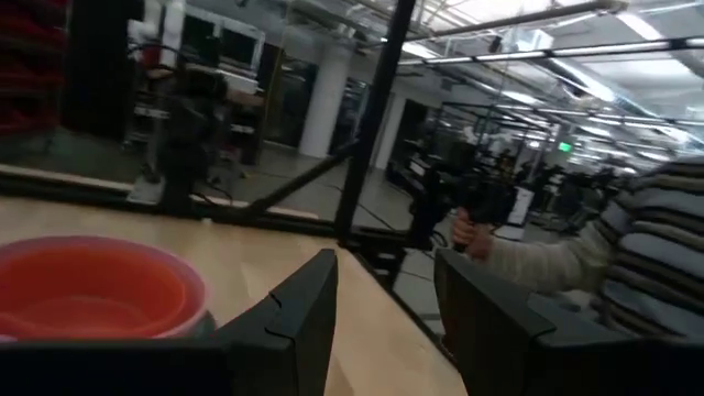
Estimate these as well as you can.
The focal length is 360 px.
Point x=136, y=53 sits 2.60 m from the camera.
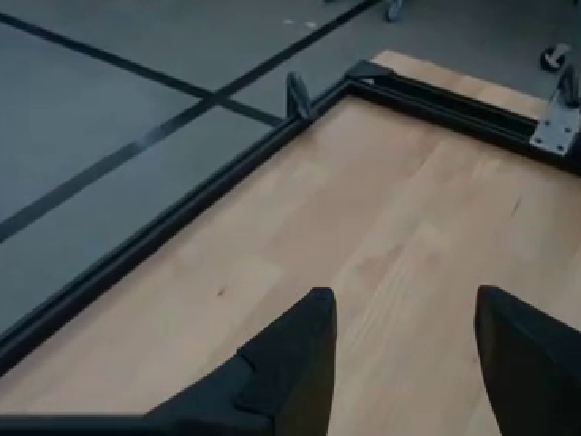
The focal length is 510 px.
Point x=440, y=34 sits 2.99 m from the camera.
